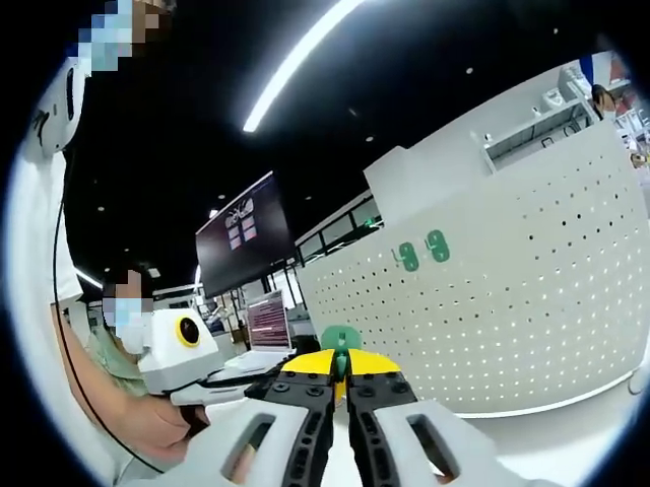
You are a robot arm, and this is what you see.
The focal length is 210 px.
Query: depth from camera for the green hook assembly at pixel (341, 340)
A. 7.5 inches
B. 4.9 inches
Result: B.
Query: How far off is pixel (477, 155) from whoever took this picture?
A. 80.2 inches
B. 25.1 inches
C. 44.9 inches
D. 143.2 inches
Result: A.
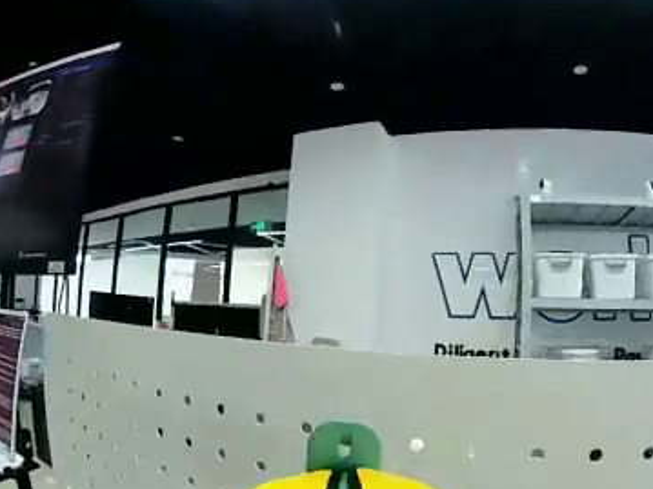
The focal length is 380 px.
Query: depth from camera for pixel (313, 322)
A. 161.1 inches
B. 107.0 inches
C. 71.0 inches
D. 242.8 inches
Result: B.
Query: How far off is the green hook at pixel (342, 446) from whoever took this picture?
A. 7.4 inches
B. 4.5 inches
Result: B.
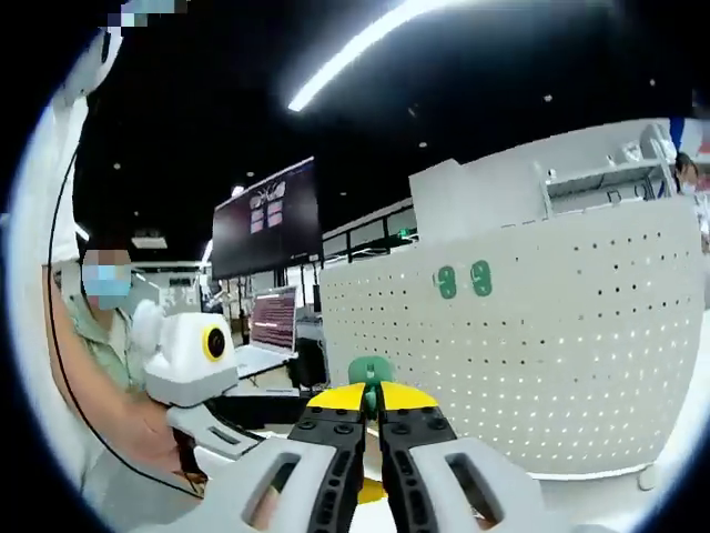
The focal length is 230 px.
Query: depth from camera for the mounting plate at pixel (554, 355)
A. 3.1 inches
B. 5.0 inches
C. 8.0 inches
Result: C.
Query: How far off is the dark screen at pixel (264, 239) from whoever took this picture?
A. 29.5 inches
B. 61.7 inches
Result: A.
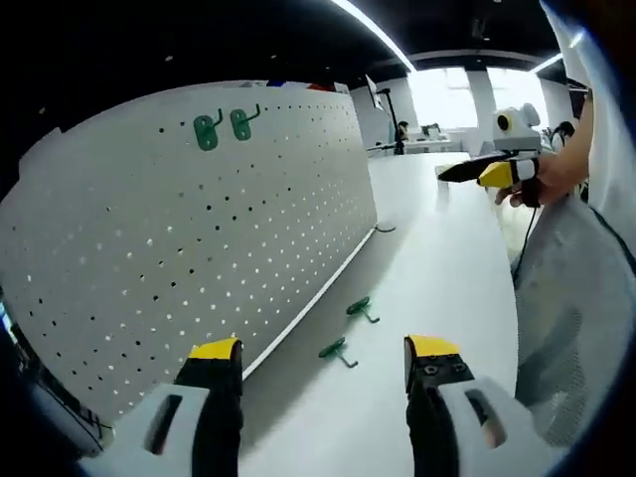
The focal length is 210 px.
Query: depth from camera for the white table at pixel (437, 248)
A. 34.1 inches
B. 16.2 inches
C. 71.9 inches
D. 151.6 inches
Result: B.
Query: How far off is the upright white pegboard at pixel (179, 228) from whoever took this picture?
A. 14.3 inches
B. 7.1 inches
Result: B.
